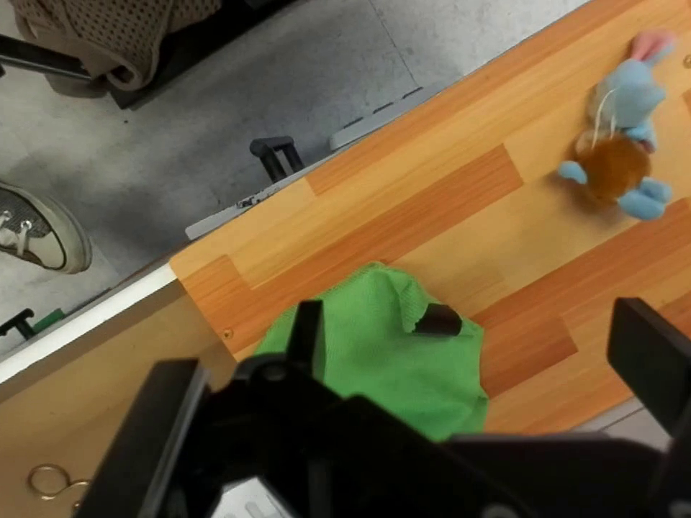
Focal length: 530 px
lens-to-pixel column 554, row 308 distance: 34 centimeters.
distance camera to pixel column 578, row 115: 31 centimeters.
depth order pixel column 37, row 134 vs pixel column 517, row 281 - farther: Pixel column 37, row 134.
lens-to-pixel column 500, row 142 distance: 32 centimeters.
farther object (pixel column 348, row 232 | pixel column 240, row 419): Pixel column 348, row 232.
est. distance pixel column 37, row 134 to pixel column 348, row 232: 80 centimeters.
